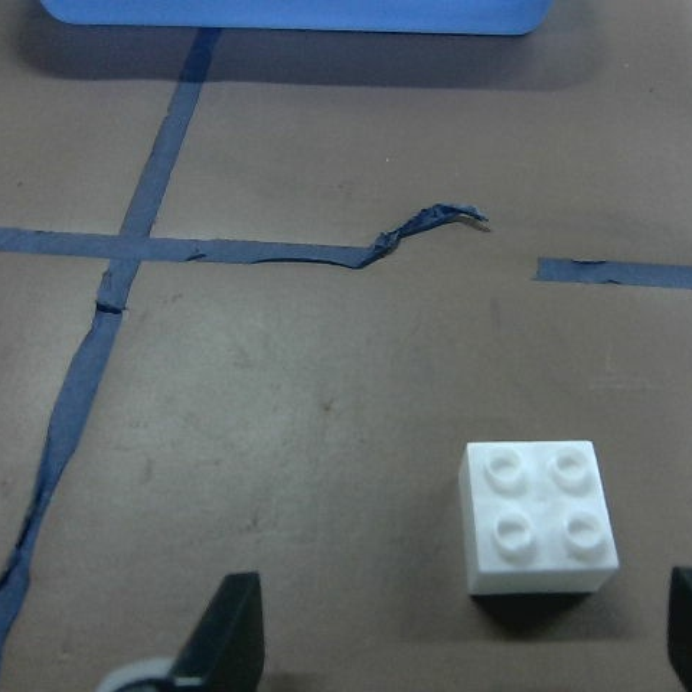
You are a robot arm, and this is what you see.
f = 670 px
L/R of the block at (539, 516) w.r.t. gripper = right
